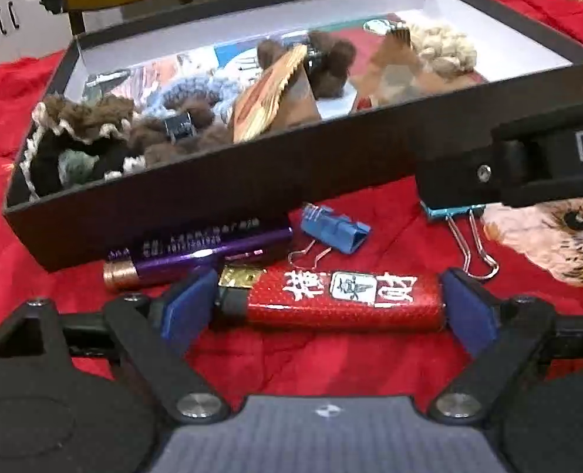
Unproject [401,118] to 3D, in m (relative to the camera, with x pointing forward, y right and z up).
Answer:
(0.181, 0.048, 0.051)

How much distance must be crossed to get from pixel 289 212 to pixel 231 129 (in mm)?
45

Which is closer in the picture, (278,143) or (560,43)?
(278,143)

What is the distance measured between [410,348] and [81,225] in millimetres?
139

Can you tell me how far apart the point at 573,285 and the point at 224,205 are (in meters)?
0.150

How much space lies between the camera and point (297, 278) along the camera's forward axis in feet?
0.502

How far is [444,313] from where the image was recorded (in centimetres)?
14.1

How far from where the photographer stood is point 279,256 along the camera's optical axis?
7.15 inches

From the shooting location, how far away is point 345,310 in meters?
0.145

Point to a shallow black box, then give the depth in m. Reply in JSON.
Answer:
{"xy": [214, 186], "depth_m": 0.179}

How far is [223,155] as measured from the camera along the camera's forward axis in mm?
170

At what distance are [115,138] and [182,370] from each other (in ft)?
0.544

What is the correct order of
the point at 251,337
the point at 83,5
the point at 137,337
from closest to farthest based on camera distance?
1. the point at 137,337
2. the point at 251,337
3. the point at 83,5

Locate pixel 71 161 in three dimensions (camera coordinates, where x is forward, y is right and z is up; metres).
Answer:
(0.202, -0.112, 0.034)

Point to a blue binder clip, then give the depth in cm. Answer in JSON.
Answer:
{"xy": [334, 230], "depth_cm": 18.1}

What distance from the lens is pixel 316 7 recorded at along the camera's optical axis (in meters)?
0.338

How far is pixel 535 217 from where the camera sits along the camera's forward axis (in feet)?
0.584

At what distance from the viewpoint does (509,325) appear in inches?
3.44

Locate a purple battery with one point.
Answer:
[196, 256]

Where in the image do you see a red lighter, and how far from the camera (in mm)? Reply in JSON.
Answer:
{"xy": [337, 297], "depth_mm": 147}
